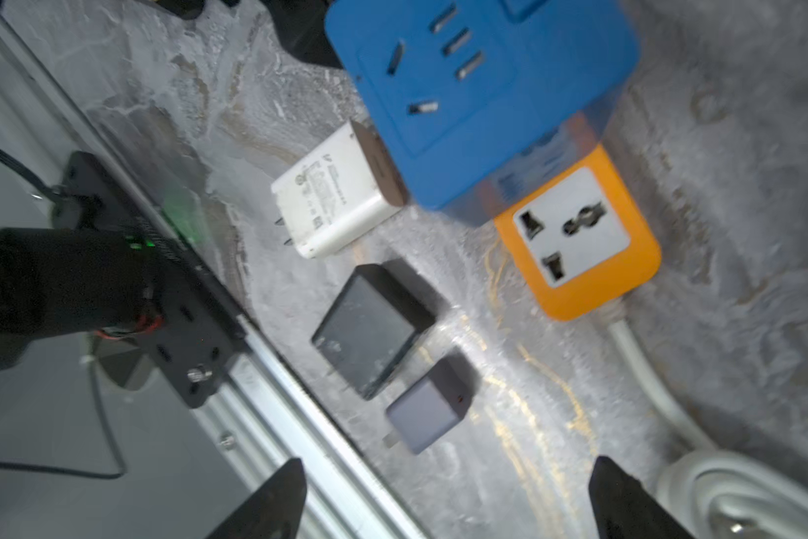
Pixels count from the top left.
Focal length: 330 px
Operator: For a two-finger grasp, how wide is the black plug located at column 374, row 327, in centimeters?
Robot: 4.7 cm
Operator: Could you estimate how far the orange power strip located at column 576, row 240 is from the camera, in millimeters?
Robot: 131 mm
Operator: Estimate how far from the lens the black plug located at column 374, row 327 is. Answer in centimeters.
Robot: 17.0 cm
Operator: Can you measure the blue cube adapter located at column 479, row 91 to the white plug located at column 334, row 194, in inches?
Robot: 4.4 in
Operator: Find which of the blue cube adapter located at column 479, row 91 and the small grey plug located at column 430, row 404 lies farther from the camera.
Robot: the small grey plug
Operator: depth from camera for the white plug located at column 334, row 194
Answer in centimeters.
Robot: 17.0 cm
